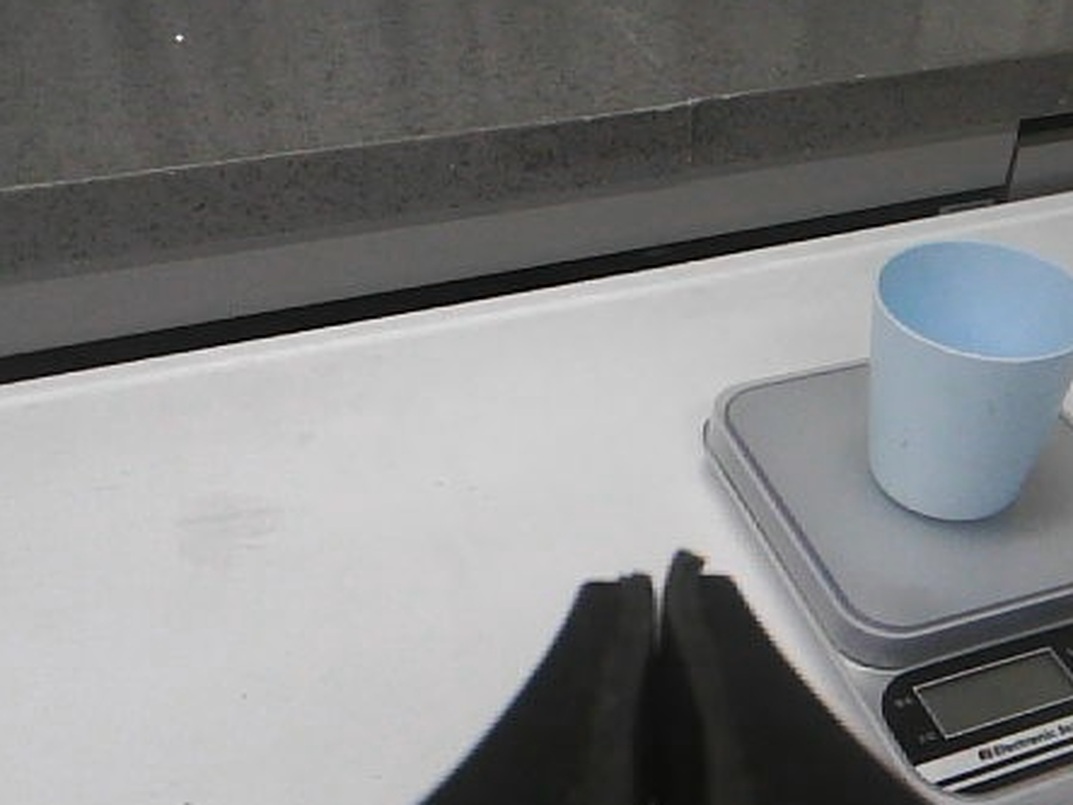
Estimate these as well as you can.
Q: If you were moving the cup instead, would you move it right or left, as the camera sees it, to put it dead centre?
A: Left
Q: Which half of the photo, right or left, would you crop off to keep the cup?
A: Left
